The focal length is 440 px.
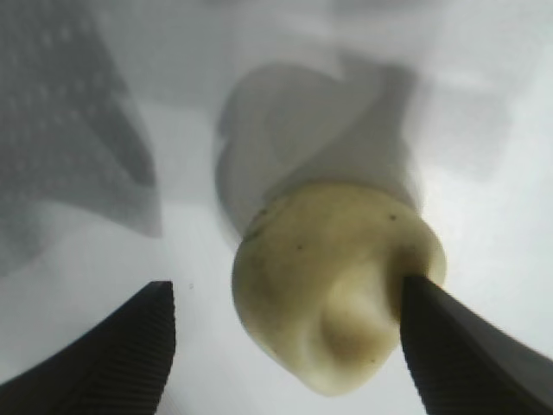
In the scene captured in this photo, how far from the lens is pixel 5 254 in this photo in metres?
0.174

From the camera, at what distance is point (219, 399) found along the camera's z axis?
0.711ft

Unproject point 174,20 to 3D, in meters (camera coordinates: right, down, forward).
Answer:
(-0.030, -0.050, 0.126)

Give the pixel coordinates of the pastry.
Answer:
[333,290]

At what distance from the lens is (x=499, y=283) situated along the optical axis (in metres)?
0.169

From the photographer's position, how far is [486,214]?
0.154m

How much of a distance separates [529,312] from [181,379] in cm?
15.4

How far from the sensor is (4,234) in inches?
6.63

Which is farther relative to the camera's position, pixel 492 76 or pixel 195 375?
pixel 195 375

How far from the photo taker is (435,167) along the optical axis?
0.478 ft

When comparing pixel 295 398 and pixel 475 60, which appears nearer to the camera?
pixel 475 60

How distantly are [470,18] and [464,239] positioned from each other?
0.075m

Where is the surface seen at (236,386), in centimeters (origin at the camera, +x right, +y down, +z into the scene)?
(-2.0, 8.9, 21.1)

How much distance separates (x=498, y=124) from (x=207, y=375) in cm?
16.2

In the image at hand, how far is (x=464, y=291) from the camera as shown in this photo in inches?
6.81

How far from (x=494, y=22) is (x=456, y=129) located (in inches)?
1.24

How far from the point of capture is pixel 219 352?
0.199 metres
